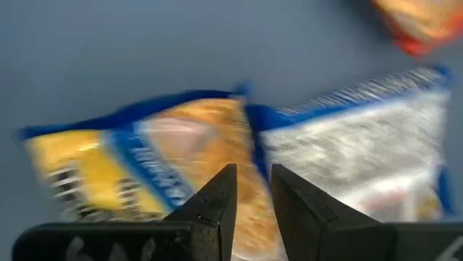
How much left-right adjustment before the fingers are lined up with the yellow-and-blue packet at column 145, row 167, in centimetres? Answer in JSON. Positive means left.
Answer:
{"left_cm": 5.4}
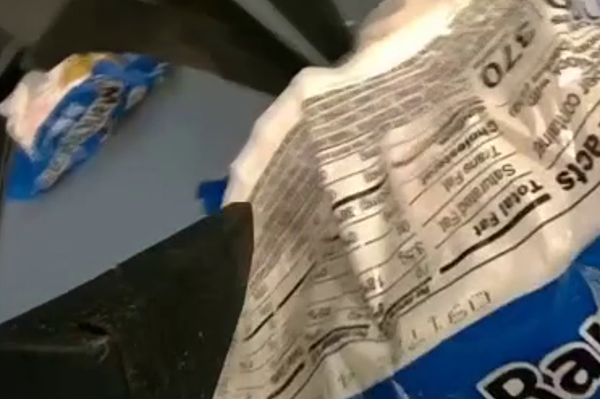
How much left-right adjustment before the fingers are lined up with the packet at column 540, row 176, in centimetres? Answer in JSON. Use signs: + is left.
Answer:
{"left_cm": -1.3}
